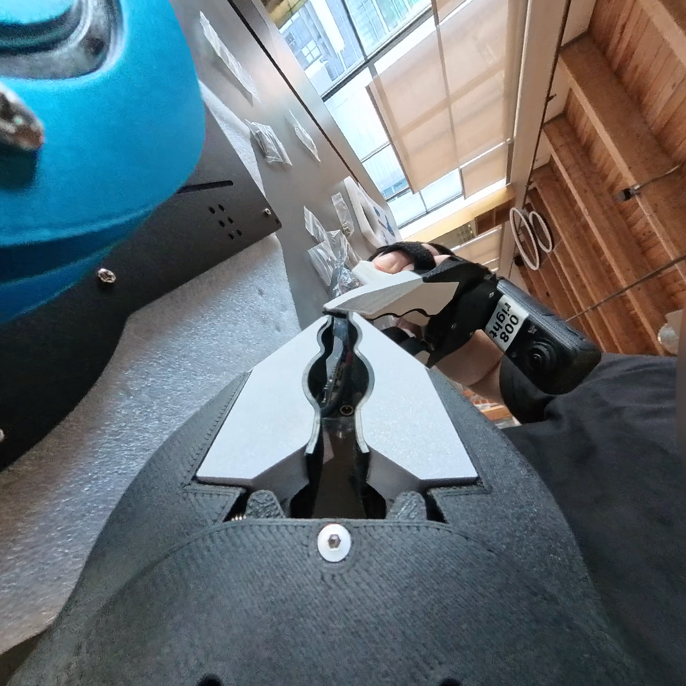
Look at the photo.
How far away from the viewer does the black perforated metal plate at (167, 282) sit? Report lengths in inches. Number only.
4.7
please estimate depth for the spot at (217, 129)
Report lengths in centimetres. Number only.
19.6
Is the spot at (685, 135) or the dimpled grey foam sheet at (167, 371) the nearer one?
dimpled grey foam sheet at (167, 371)
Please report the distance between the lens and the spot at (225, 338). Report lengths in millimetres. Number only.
145
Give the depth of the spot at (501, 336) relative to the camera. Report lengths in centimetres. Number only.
23.8
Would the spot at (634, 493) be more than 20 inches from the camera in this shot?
no
